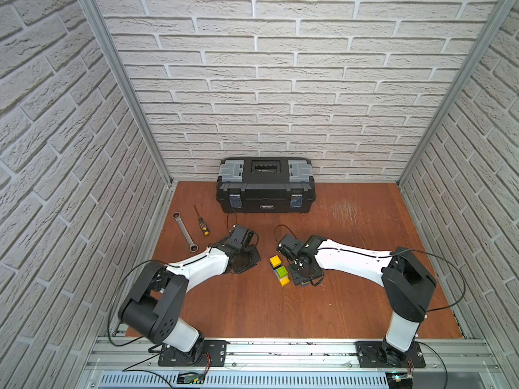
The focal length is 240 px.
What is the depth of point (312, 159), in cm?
116.4
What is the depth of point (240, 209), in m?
1.032
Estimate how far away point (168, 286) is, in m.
0.455
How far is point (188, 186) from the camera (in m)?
1.213
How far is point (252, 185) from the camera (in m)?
0.971
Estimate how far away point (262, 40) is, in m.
0.787
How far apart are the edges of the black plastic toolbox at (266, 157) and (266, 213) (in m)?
0.243
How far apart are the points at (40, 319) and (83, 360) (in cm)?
23.9
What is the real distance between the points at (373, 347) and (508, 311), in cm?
39.1
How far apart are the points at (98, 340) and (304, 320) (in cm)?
67.3
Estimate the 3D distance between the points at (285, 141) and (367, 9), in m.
0.529
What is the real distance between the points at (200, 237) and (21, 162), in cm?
59.6
